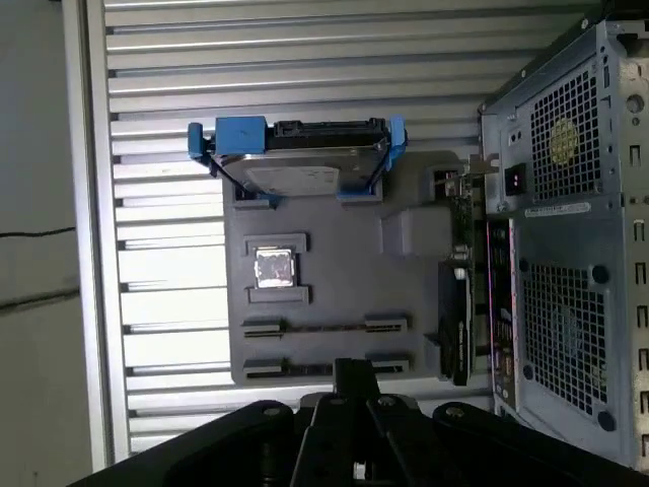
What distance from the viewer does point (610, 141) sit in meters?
0.206

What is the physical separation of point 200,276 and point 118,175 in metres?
0.121

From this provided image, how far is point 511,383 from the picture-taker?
32.5 cm

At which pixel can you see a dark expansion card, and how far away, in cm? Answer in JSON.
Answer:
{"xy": [459, 295], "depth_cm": 29.2}

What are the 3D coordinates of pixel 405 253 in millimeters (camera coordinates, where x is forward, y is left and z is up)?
(231, -46, -3)

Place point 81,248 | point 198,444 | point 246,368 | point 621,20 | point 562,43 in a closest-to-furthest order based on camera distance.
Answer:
1. point 198,444
2. point 621,20
3. point 562,43
4. point 246,368
5. point 81,248

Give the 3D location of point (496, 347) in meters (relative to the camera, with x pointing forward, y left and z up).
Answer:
(0.351, -0.151, -0.087)

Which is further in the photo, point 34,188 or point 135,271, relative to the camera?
point 34,188

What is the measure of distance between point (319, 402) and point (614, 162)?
196 millimetres

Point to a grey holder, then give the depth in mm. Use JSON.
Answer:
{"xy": [335, 269], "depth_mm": 363}

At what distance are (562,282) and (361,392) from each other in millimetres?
189

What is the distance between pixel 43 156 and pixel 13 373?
0.635 metres

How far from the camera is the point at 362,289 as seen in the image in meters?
0.363

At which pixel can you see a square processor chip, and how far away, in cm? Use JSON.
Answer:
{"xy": [274, 267], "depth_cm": 35.1}

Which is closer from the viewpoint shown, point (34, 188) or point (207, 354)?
point (207, 354)

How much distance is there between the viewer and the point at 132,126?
368mm

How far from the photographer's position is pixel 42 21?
1.145 metres

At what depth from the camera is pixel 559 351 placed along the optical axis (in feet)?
0.853

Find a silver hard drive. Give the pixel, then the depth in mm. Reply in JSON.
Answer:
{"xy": [300, 161], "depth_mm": 231}

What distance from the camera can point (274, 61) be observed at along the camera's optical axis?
0.370 m

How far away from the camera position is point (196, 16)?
1.208 feet
